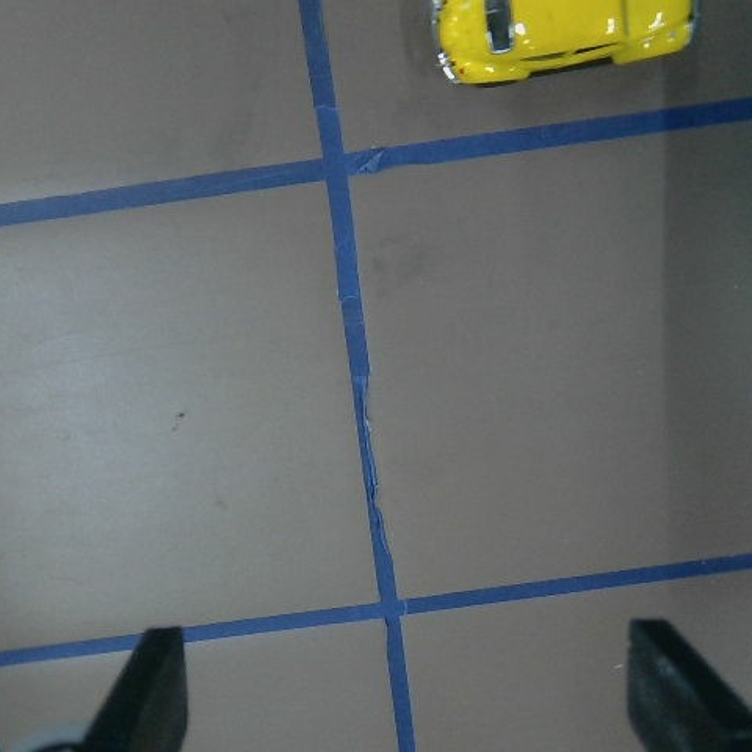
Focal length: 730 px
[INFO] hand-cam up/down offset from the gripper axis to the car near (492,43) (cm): up: 17.8
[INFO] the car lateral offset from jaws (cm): right: 4.5
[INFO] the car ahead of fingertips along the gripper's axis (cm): 15.2
